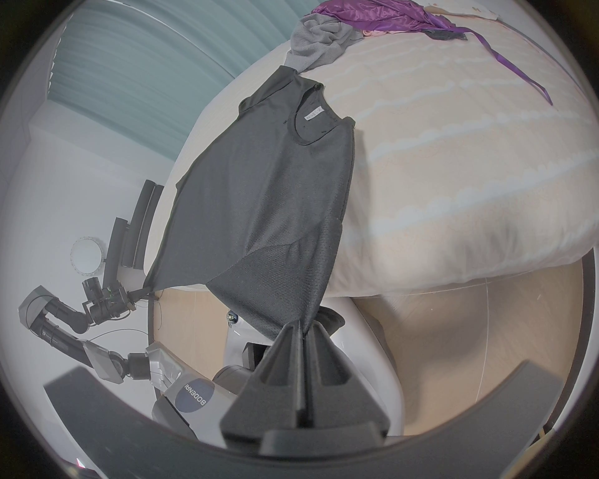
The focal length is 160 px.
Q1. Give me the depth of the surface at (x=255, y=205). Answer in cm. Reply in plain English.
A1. 22.3 cm or so.

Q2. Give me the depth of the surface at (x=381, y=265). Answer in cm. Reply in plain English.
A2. 13.5 cm or so.

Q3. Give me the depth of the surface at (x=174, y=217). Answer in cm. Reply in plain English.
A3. 44.4 cm or so.

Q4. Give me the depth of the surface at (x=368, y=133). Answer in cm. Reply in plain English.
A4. 16.1 cm or so.

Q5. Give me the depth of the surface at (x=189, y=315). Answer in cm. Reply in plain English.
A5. 114.5 cm or so.

